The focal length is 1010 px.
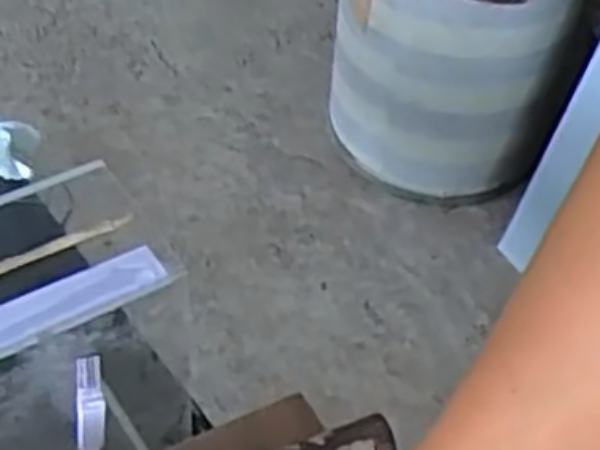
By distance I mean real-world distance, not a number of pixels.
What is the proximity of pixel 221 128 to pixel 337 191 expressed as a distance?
250 millimetres

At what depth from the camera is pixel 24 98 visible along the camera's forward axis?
1898 millimetres

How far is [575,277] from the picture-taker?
0.350m

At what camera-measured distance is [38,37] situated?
6.563ft

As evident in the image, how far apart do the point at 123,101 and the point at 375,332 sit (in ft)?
2.250

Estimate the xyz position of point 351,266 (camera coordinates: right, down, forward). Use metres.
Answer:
(0.084, 0.067, 1.649)

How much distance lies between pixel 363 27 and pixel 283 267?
16.05 inches

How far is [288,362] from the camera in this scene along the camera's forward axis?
152.0 cm

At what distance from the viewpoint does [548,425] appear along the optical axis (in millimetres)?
342

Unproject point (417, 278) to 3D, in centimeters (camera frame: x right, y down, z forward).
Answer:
(19.1, 8.7, 164.1)

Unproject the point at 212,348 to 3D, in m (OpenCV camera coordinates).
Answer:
(-0.132, 0.185, 1.518)

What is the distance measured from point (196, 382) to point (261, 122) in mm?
596

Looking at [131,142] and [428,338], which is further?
[131,142]

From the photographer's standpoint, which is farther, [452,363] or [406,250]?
[406,250]

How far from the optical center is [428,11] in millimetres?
1483

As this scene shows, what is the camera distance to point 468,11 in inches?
58.10

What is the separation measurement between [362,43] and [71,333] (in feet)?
3.579

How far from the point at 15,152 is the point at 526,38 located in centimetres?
87.0

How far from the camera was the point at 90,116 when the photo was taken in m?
1.862

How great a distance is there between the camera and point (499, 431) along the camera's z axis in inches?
13.52

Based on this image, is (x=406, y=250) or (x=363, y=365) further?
(x=406, y=250)
